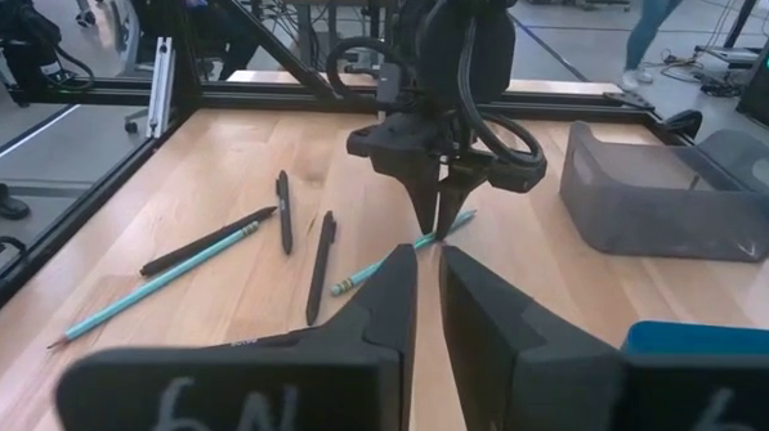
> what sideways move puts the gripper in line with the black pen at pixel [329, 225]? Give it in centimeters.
left by 6.8
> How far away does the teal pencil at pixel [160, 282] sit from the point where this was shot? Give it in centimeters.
35.3
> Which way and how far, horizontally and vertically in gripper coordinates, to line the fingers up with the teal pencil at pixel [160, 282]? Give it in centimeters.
left by 20.2; down by 13.0
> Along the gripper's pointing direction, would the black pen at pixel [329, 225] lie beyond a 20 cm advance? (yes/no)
Yes
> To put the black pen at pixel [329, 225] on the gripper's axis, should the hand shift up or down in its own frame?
down
